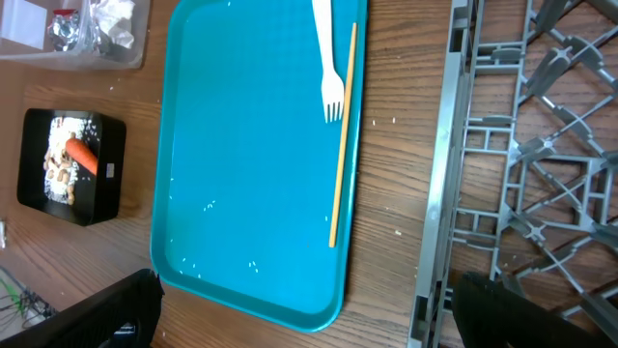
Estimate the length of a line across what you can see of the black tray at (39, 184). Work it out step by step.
Real size ≈ 20.0 cm
Opposite edges: (66, 219), (75, 110)
Apparent size = √((75 − 66)² + (219 − 110)²) = 109 px
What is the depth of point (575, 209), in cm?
23.4
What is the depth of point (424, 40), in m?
0.305
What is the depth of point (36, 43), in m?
0.623
